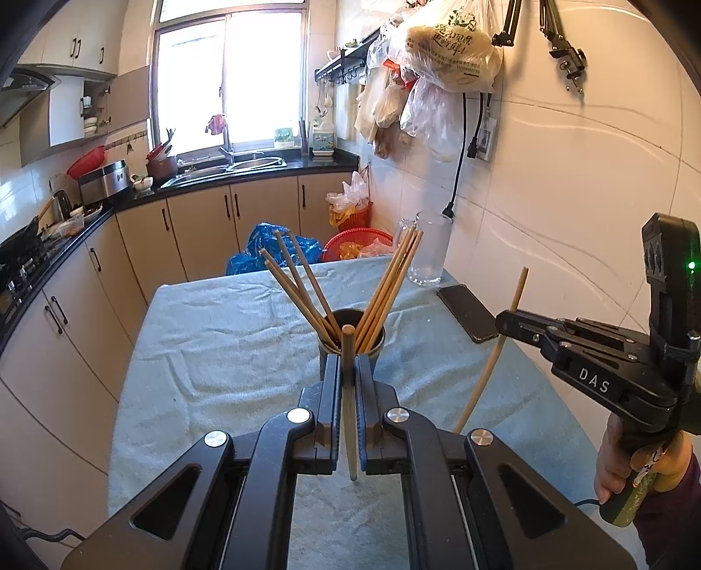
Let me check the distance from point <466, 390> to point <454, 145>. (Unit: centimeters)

62.3cm

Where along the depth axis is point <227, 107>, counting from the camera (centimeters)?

142.9cm

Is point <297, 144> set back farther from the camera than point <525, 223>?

Yes

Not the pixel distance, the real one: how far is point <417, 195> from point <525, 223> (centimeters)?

48.1cm

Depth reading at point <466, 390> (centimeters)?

36.5cm

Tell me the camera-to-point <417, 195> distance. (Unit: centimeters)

92.0cm

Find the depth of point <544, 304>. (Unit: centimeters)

49.1cm

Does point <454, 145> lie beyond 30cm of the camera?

Yes

